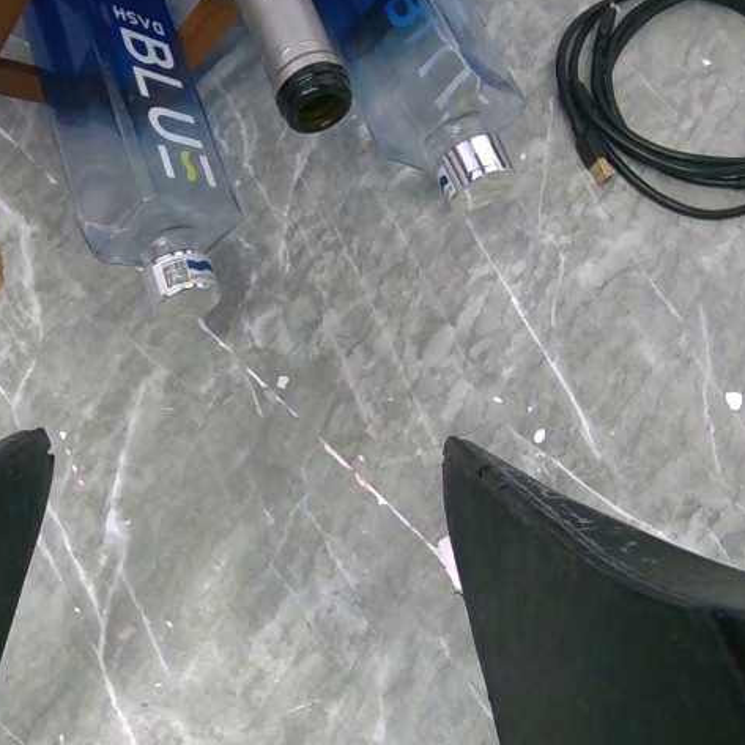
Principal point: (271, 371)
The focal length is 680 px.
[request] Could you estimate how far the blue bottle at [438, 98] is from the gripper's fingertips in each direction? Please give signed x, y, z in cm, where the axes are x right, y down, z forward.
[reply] (8.5, -14.6, 17.1)
